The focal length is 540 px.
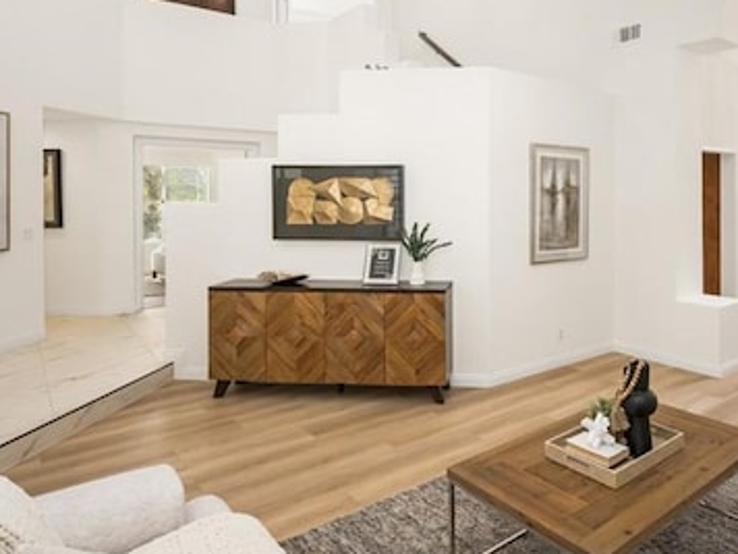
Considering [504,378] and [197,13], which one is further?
[197,13]

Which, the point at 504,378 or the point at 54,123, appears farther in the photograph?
the point at 54,123

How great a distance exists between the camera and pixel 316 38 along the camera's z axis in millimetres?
7472

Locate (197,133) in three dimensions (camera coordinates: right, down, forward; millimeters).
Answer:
(-2152, -1919, 7485)

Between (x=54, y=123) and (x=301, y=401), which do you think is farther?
(x=54, y=123)

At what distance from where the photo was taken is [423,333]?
13.7ft

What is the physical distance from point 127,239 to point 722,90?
7235mm

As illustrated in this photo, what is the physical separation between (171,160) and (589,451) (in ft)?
22.9

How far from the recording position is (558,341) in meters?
4.89

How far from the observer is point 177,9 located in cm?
709

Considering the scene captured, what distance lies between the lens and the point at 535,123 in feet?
14.8

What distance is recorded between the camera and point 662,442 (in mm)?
2179

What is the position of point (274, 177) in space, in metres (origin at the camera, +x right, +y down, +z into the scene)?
(-0.77, -0.89, 4.86)

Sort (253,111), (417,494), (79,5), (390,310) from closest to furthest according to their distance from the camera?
(417,494)
(390,310)
(79,5)
(253,111)

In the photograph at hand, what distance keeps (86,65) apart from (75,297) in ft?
9.07

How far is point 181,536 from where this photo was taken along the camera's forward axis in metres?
1.83

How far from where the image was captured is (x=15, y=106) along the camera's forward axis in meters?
5.75

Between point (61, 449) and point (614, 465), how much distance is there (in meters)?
3.45

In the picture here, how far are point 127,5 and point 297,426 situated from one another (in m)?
5.70

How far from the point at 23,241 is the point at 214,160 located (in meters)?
2.58

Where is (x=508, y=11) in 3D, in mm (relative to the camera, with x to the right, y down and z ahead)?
(1658, -3155, 5892)

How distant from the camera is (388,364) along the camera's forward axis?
14.0 ft

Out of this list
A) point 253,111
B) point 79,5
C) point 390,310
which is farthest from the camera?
point 253,111
